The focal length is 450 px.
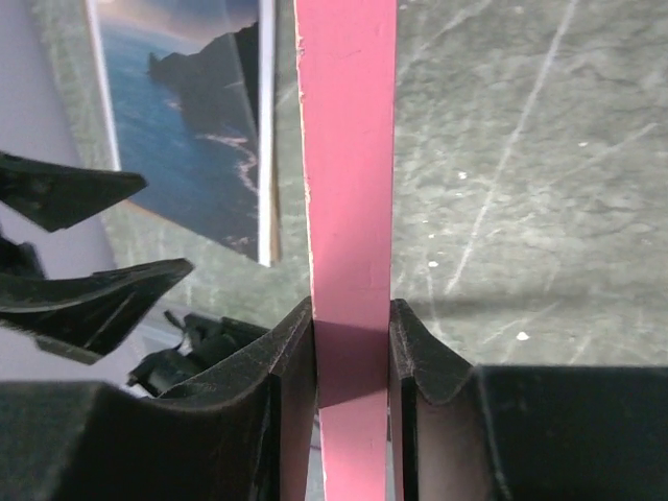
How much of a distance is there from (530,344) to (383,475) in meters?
0.313

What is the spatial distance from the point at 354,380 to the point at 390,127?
70 millimetres

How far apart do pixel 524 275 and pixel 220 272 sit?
1.354 feet

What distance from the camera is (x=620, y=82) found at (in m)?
0.293

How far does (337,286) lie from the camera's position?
0.383 ft

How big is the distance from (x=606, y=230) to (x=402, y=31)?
229 millimetres

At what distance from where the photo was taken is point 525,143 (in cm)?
34.5

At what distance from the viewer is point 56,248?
29.25 inches

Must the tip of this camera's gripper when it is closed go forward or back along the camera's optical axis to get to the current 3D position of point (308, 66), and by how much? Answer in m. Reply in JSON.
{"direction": "back", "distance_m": 0.052}

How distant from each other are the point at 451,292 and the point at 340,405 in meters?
0.325

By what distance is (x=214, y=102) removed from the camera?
0.518 meters

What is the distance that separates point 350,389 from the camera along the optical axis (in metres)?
0.129

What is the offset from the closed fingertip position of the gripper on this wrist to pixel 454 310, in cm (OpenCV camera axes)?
(11.3, 4.2, 29.3)

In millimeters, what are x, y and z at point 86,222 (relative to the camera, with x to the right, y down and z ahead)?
(-402, -45, 771)

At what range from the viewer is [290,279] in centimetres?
56.2

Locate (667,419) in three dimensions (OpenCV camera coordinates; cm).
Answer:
(2.3, 1.2, 2.9)

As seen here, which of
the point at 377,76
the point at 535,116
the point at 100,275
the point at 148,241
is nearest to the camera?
the point at 377,76

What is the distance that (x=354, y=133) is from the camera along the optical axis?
10.2 cm

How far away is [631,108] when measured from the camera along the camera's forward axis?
0.965 feet

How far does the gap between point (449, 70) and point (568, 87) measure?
93 mm

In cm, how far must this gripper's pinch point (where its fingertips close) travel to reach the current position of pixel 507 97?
26.7

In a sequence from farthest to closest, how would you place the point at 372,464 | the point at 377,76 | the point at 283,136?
the point at 283,136 → the point at 372,464 → the point at 377,76

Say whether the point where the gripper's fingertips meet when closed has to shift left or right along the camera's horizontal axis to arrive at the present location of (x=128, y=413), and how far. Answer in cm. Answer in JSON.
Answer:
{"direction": "left", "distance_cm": 2.4}

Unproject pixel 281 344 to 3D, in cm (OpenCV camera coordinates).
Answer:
(-1.1, 2.0, 9.9)

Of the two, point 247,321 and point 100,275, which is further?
point 247,321

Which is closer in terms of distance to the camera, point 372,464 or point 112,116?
point 372,464
